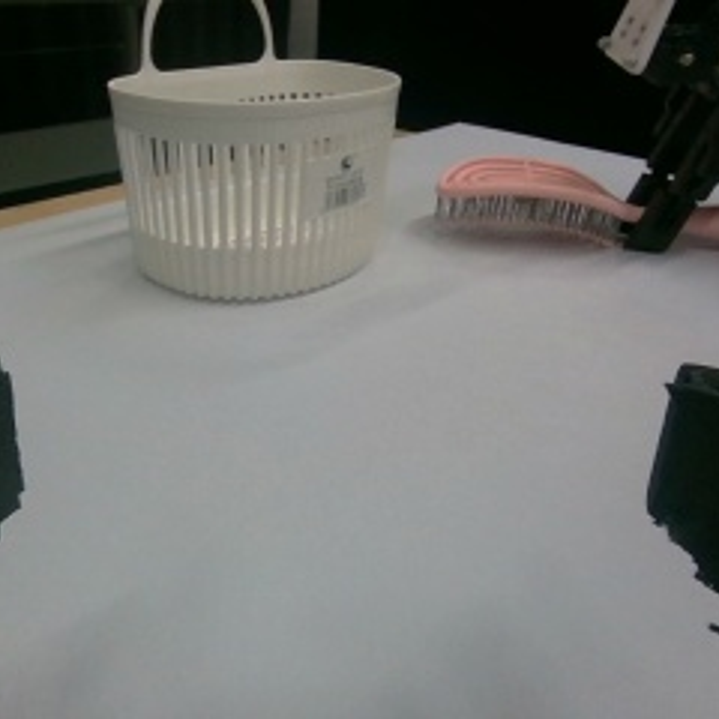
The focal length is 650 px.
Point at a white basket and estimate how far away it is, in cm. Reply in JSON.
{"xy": [250, 142], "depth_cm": 29.5}
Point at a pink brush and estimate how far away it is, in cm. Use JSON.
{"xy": [513, 193], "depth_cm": 41.3}
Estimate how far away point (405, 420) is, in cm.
25.8
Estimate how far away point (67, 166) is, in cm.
185.9
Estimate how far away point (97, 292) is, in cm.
35.5
